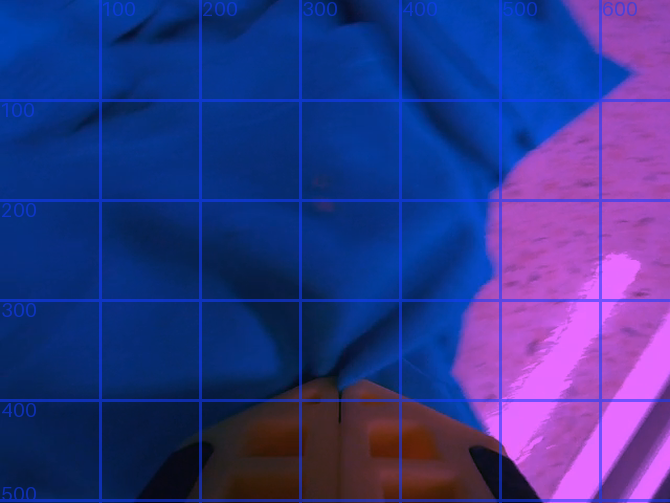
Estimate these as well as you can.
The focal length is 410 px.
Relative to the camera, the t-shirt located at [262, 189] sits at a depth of one hundred eleven millimetres.
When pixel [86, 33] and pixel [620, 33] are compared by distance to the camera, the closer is pixel [86, 33].
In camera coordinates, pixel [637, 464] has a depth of one hundred thirty millimetres.
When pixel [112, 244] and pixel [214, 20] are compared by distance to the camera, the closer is pixel [112, 244].
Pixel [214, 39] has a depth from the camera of one hundred thirty-four millimetres.
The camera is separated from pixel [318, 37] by one hundred twenty-five millimetres.
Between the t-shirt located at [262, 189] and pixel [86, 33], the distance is eighty millimetres.
